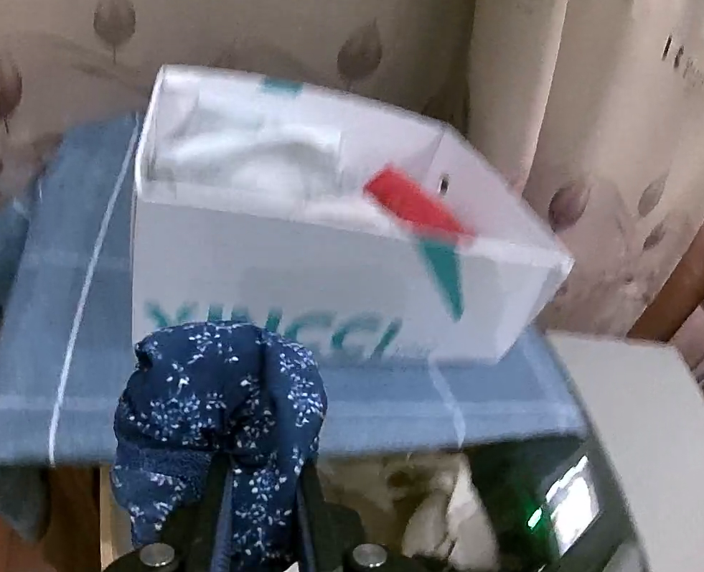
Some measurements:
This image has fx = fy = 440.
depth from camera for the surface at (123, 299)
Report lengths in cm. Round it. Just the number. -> 27
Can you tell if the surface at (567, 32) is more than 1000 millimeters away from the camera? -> No.
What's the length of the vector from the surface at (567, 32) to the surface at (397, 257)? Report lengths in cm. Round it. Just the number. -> 41
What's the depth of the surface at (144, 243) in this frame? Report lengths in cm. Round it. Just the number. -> 19
